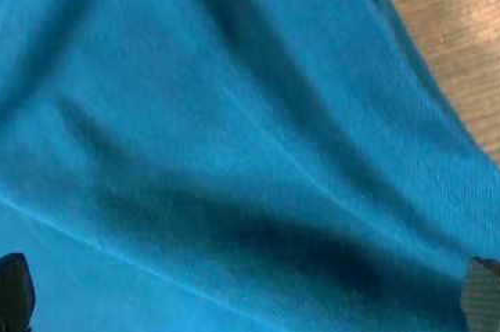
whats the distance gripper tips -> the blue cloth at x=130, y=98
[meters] 0.119
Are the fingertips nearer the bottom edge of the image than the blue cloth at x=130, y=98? yes
